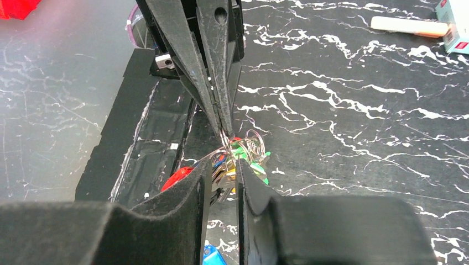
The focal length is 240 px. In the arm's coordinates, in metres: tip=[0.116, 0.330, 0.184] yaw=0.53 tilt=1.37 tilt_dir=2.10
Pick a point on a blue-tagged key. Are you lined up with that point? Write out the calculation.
Blue-tagged key: pixel (214, 254)
Spot straight below the gripper: (230, 212)
Gap right in the picture: about -0.018 m
Gap up in the picture: about -0.046 m
Picture right, in the arm's axes = (cos(yaw), sin(yaw)) = (cos(0.53), sin(0.53)) = (0.863, 0.506)
Picture up, in the arm's axes = (-sin(yaw), cos(yaw)) = (-0.506, 0.863)
Move = gap right * picture right + gap up * picture up = -0.018 * (0.863, 0.506) + (-0.046) * (-0.506, 0.863) = (0.008, -0.049) m
Target = tip + move = (0.116, 0.330) + (0.008, -0.049) = (0.124, 0.281) m
Length of the move = sqrt(0.008^2 + (-0.049)^2) = 0.050 m
Lined up (within 0.02 m)? 0.050 >= 0.02, so no
